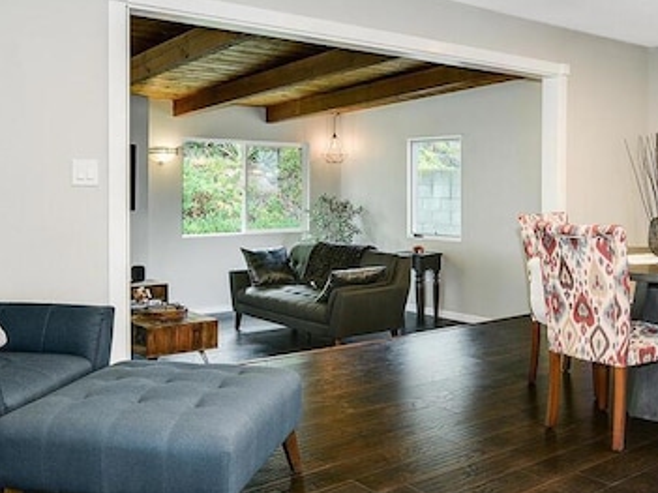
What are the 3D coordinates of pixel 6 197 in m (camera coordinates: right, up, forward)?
(-1.45, 0.23, 3.60)

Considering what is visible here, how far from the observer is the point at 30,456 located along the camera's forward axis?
243 centimetres

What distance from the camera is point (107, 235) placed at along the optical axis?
3881 mm

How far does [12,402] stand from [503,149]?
20.2 feet

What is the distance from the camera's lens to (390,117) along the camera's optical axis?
9.51 metres

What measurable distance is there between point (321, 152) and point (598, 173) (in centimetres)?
494

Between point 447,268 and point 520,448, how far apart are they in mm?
5483

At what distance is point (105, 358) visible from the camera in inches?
131

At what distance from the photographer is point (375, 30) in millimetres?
4776

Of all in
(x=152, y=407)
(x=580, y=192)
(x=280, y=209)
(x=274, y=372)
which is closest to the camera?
(x=152, y=407)

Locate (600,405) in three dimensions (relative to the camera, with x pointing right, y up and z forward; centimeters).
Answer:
(135, -79, 381)

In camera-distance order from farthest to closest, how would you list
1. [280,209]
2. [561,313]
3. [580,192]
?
[280,209]
[580,192]
[561,313]

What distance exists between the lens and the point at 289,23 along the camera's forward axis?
4.40 metres

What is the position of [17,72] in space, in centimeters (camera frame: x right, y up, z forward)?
(-141, 80, 359)

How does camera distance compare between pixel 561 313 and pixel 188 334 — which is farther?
pixel 188 334

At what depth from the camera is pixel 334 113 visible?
10.2m

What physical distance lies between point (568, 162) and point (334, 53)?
226 cm

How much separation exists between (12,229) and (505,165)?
5.40 meters

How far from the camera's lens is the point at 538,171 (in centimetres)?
745

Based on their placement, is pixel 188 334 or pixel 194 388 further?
pixel 188 334

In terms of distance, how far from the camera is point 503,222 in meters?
7.93

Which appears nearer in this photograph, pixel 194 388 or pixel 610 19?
pixel 194 388

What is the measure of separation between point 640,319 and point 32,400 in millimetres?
2835
